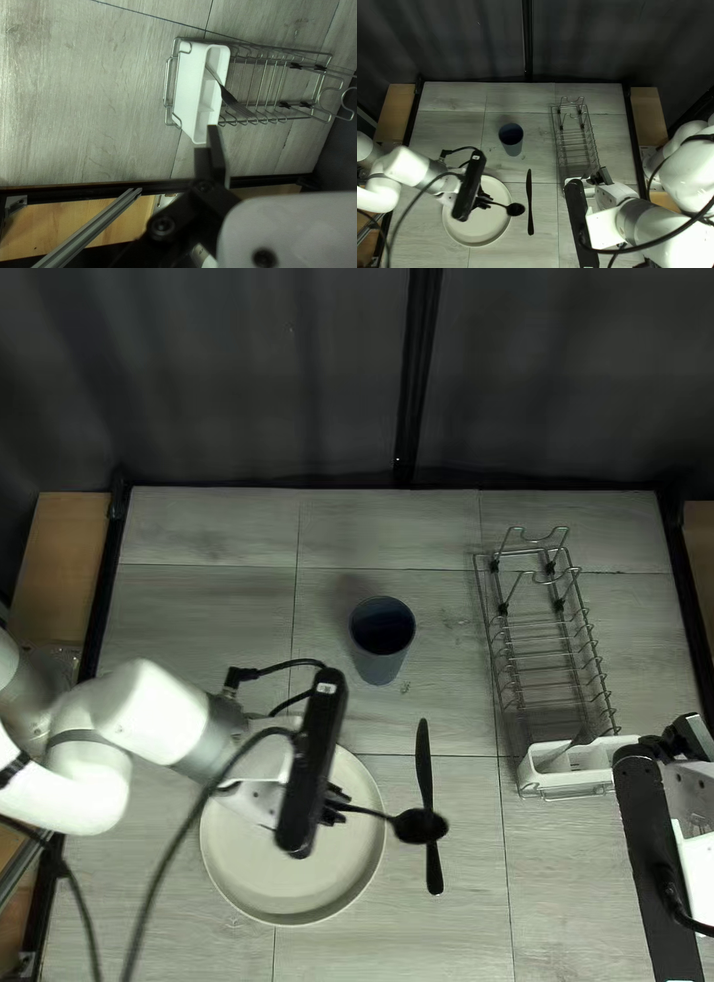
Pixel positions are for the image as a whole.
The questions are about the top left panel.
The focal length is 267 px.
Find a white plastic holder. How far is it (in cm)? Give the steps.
Position in the image: (190, 94)
Opposite edges: (194, 143), (205, 43)
Span in the image = √((205 - 194)² + (143 - 43)²) = 101 px
Physical span ≈ 15.2 cm
Distance = focal length × physical span / span in the image = 267 × 15.2 / 101 = 40.2 cm
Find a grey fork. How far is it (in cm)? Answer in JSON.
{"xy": [235, 102], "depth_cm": 40.5}
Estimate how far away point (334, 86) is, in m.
0.69
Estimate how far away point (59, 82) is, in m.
0.41
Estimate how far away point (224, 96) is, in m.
0.40
